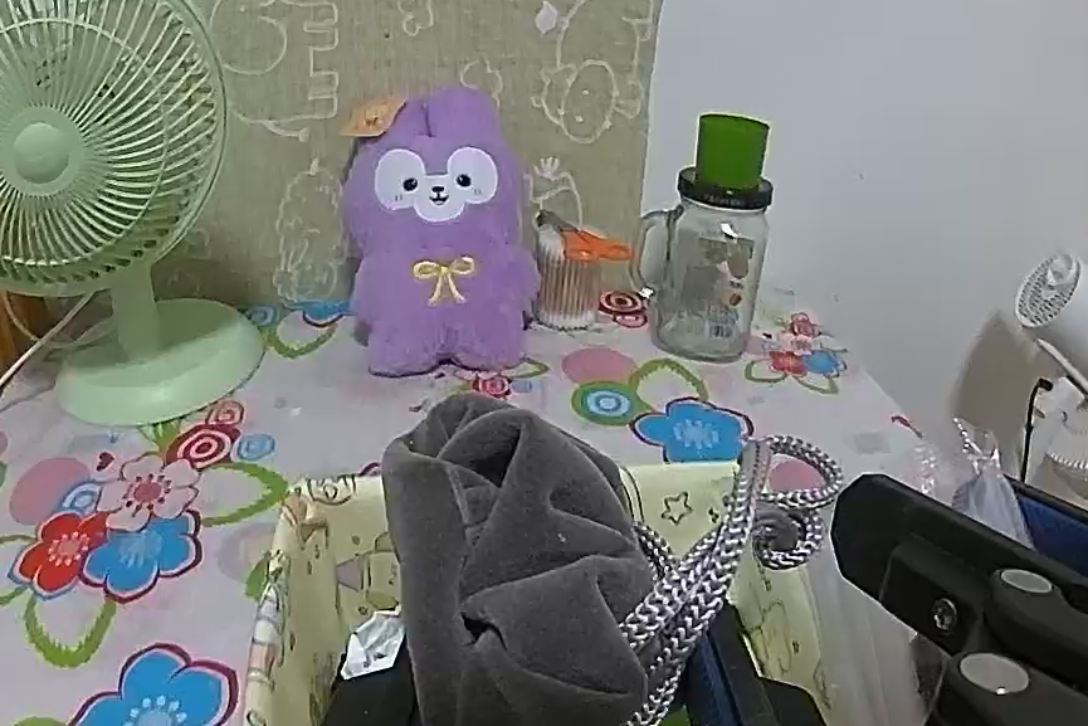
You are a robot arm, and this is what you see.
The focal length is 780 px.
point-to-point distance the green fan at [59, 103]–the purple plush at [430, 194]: 274 mm
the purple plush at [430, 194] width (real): 123 mm
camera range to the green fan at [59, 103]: 329 mm
